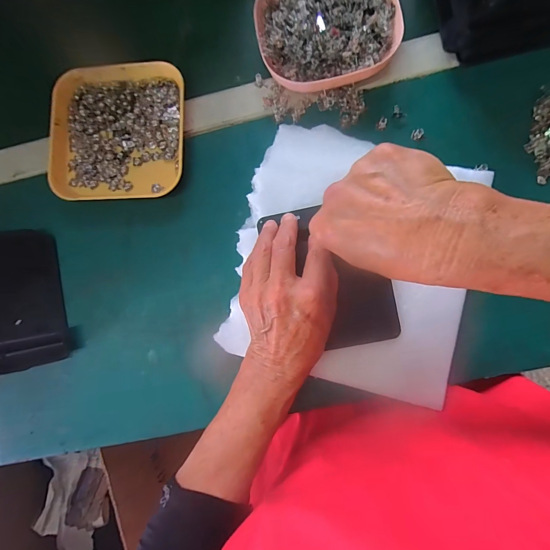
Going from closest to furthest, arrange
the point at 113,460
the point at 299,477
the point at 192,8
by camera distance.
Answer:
the point at 299,477 < the point at 192,8 < the point at 113,460

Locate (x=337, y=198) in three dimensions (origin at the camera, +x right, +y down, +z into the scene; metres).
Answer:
(0.041, -0.050, 0.212)

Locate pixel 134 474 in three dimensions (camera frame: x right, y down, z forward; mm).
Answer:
(-211, 301, 490)

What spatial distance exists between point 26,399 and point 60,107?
1.034 feet

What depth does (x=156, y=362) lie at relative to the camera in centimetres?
33.6

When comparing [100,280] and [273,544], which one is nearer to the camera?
[273,544]

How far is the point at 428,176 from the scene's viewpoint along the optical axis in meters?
0.19

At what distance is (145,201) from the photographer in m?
0.35

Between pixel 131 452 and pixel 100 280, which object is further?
pixel 131 452

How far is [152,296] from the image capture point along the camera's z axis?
13.56 inches

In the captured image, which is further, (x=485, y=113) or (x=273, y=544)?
(x=485, y=113)

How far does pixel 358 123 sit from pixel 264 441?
31.0cm

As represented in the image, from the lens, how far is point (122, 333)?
34.4cm

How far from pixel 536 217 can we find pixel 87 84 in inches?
16.97

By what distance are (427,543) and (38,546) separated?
1002mm

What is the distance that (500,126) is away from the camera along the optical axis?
1.052 ft

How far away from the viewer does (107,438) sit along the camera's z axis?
0.34 meters

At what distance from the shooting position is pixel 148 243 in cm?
34.7

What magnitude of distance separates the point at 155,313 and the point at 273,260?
157 millimetres

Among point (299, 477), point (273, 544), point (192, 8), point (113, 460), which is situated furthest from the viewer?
point (113, 460)

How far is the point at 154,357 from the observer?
0.34m

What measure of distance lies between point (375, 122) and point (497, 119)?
0.394 ft

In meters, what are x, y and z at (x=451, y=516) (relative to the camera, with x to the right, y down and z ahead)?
(0.096, 0.131, 0.176)
